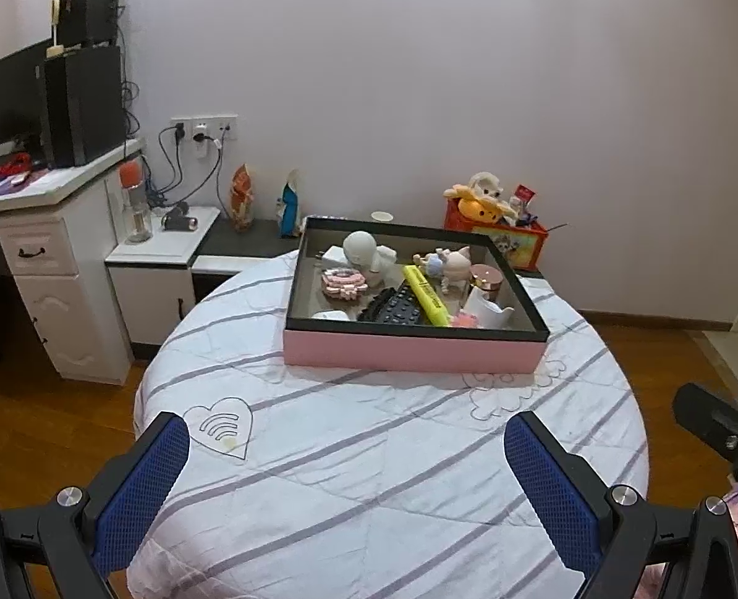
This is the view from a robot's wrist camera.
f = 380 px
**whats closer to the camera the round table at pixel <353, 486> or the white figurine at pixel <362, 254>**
round table

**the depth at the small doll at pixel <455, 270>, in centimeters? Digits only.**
49.8

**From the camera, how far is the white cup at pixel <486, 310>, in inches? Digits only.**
16.3

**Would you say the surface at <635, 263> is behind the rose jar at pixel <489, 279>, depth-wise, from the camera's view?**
Yes.

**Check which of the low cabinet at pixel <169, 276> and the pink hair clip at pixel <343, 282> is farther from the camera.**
low cabinet

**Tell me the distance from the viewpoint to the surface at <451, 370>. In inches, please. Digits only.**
15.6

